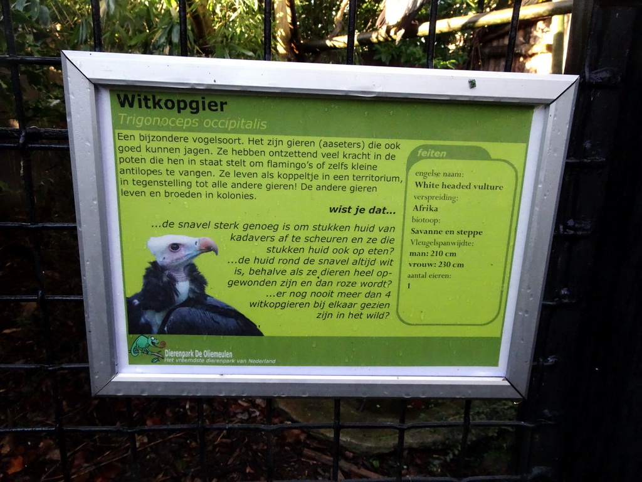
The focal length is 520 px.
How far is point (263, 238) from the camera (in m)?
0.35
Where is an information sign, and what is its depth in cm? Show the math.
Pixel: (313, 225)
Edge pixels: (78, 214), (548, 233)
Apparent size = sqrt((548 - 78)^2 + (233 - 214)^2) = 470 px
Actual size: about 32.0 cm
Distance from the camera = focal length * actual size / apparent size = 520 * 32.0 / 470 = 35.4 cm
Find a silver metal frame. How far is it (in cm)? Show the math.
Pixel: (308, 82)
Edge pixels: (77, 206), (555, 209)
Apparent size = sqrt((555 - 77)^2 + (209 - 206)^2) = 478 px
Actual size: about 31.5 cm
Distance from the camera = focal length * actual size / apparent size = 520 * 31.5 / 478 = 34.3 cm
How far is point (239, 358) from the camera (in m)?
0.37
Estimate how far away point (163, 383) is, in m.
0.36
